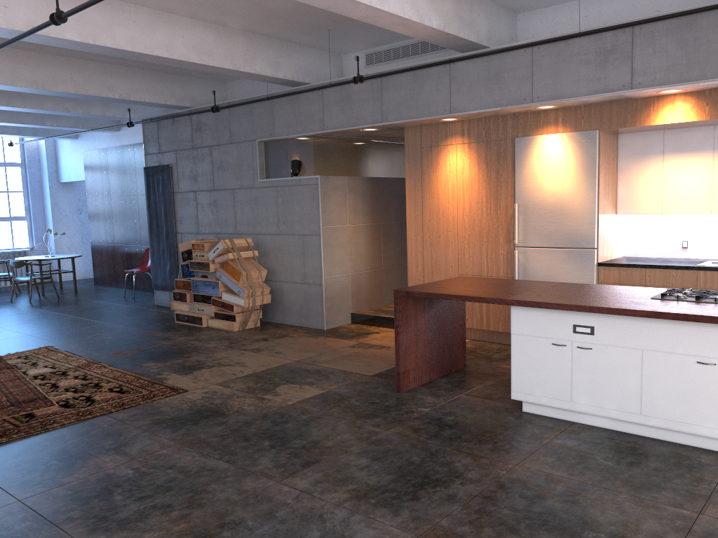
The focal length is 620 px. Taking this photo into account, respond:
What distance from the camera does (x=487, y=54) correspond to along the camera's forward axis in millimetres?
6564

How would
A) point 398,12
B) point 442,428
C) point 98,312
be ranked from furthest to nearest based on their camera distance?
point 98,312 > point 398,12 > point 442,428

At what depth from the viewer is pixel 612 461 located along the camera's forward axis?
13.4 ft

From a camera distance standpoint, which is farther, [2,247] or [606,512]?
[2,247]

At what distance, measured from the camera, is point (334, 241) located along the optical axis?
8.76 meters

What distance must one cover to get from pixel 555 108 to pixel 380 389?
3562 mm

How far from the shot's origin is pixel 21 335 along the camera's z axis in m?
8.96

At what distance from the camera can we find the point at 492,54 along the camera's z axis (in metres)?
6.64

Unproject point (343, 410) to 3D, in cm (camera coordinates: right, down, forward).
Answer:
(-36, 109, 529)

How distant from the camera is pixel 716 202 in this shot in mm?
6382

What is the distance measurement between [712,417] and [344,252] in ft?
18.7

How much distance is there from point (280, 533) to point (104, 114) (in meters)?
10.2

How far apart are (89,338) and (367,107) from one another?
496 centimetres

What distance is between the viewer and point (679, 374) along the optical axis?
427cm

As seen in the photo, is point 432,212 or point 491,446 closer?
point 491,446

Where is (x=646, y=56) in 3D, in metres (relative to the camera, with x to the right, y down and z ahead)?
(2.38, -2.07, 5.68)

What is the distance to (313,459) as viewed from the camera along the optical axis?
4271 millimetres

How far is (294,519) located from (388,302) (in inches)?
254

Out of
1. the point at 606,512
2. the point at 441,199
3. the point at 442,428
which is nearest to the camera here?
the point at 606,512

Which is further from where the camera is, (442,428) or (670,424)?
(442,428)

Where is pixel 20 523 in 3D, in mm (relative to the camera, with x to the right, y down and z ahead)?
(-2057, 1362, 3504)

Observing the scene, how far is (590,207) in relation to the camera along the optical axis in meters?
6.61

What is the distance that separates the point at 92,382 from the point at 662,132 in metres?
6.50
